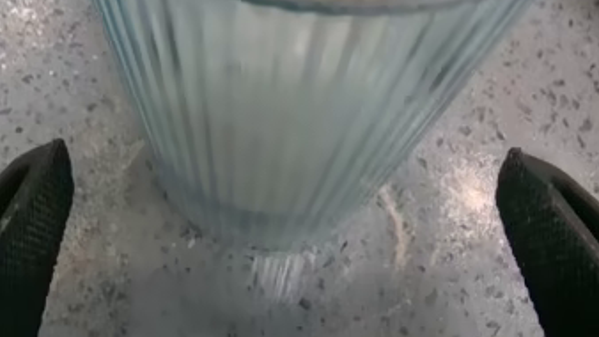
In this image, the depth of point column 365, row 172 is roughly 11.7 centimetres.
From where the picture was taken, point column 248, row 169 is about 10.8 centimetres away.
The range from the camera to point column 179, row 309 is 15.3 centimetres.
